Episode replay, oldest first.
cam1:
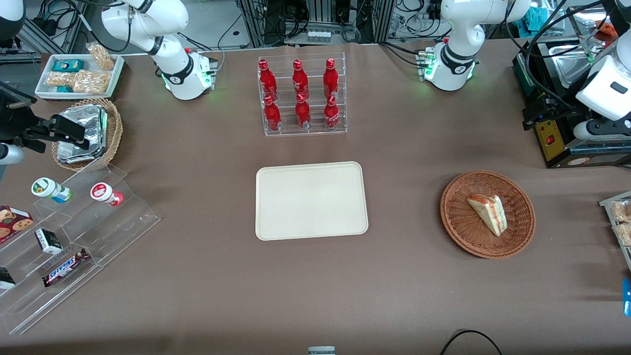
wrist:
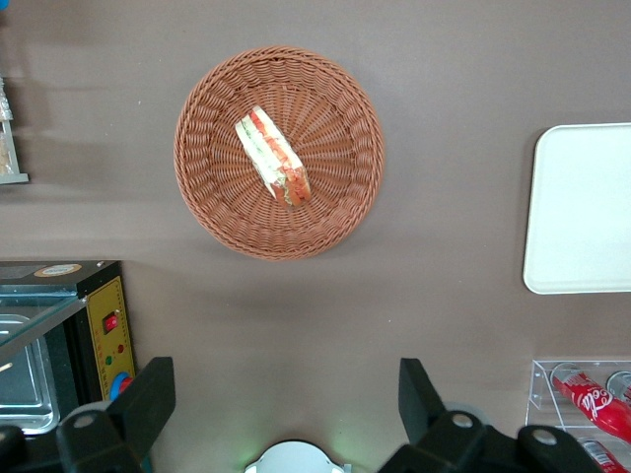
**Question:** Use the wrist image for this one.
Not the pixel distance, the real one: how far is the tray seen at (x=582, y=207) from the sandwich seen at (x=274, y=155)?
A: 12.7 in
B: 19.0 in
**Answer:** B

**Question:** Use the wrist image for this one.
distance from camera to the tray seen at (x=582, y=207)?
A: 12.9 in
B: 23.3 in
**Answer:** B

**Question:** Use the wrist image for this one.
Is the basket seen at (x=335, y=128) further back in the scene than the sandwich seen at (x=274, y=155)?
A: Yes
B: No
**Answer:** A

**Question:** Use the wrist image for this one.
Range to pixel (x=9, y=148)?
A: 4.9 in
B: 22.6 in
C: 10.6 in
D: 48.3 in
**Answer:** B

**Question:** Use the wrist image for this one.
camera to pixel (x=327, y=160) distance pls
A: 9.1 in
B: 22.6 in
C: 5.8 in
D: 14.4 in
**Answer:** B

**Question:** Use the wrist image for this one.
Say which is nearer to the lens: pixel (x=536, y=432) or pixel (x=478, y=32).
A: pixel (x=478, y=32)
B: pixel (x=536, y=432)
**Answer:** B

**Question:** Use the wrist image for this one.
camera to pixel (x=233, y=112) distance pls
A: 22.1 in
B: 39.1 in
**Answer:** A

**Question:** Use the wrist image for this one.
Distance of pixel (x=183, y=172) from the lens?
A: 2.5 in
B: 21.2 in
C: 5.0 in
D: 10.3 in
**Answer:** B

